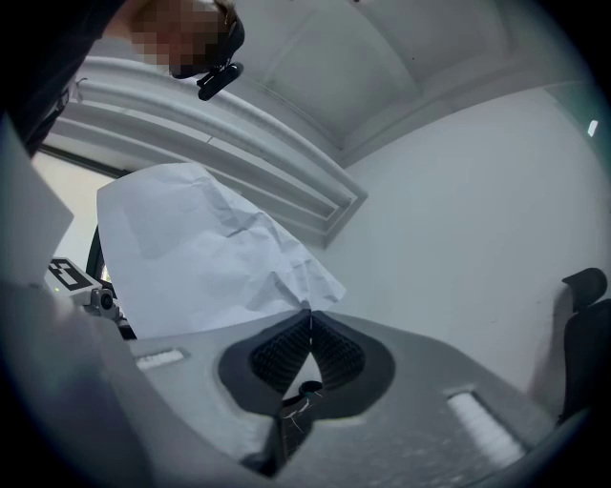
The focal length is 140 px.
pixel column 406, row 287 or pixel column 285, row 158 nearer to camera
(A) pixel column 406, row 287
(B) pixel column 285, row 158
A
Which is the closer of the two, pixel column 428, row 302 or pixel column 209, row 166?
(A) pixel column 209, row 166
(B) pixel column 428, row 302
B
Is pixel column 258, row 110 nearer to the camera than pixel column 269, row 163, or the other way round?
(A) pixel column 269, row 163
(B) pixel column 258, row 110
B
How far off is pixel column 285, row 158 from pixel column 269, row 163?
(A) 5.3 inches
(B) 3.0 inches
A
